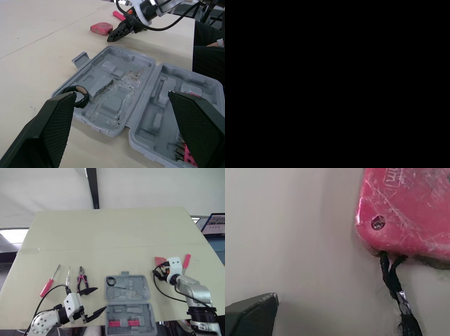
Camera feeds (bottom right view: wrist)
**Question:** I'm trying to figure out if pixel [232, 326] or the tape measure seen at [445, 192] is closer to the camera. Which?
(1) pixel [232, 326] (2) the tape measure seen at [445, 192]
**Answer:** (1) pixel [232, 326]

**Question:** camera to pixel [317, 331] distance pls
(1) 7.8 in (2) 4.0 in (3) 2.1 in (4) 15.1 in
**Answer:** (2) 4.0 in

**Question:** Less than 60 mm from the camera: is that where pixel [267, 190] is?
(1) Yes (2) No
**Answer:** (2) No

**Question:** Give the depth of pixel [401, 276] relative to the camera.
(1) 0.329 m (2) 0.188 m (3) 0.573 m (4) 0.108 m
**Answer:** (4) 0.108 m

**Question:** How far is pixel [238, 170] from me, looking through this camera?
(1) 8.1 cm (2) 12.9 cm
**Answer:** (2) 12.9 cm

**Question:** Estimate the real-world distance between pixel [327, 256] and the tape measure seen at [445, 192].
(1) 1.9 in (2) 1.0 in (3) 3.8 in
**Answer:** (1) 1.9 in

